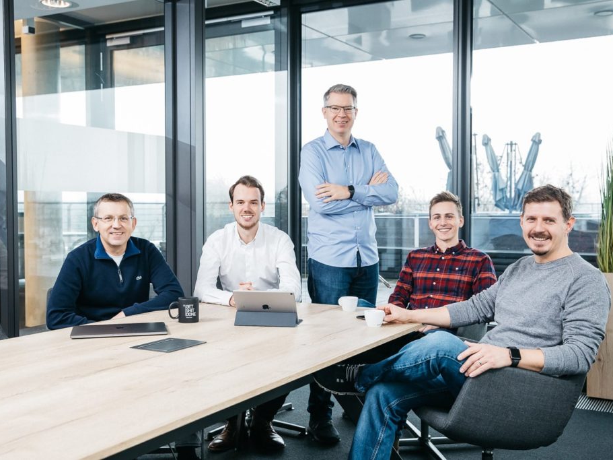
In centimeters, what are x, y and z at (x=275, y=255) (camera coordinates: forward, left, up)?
(340, 16, -13)

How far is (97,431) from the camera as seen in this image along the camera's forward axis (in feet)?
4.51

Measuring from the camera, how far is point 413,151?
5.00m

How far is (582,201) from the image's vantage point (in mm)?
4433

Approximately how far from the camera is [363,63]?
5193 mm

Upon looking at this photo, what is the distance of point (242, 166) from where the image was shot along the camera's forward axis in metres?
5.18

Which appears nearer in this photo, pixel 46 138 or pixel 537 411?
pixel 537 411

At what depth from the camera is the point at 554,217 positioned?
2.40 metres

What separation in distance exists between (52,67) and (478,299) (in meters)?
2.76

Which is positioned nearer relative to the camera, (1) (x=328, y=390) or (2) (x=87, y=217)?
(1) (x=328, y=390)

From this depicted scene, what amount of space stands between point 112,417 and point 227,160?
12.1ft

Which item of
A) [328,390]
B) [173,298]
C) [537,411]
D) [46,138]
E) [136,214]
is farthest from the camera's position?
[136,214]

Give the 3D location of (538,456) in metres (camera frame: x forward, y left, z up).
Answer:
(3.17, -1.11, -1.08)

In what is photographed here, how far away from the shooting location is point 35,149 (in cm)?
377

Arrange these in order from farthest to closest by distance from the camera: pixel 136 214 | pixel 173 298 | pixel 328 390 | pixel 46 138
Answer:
pixel 136 214
pixel 46 138
pixel 173 298
pixel 328 390

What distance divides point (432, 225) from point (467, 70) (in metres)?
1.79

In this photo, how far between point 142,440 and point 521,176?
3.84m

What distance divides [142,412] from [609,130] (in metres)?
3.88

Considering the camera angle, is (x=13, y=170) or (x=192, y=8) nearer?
(x=13, y=170)

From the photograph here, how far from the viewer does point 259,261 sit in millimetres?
3364

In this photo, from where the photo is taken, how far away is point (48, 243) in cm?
386

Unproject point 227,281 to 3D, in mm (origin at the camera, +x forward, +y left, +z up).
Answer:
(3389, 400, -260)

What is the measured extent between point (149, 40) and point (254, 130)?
1.05 m
